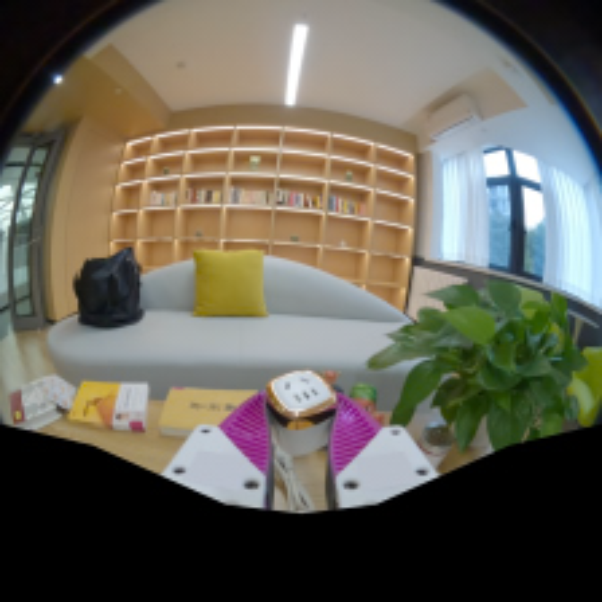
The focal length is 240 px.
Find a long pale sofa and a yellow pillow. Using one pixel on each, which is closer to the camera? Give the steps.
Long pale sofa: at (229, 342), depth: about 87.8 cm
Yellow pillow: at (229, 283), depth: about 118.0 cm
Comparison: 87.8 < 118.0
Closer: long pale sofa
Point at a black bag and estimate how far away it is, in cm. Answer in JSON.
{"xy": [108, 291], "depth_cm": 75.1}
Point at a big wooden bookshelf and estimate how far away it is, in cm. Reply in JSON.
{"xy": [264, 194], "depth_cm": 247.7}
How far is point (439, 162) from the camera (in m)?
2.286
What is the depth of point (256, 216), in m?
2.538
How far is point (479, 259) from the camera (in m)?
1.963
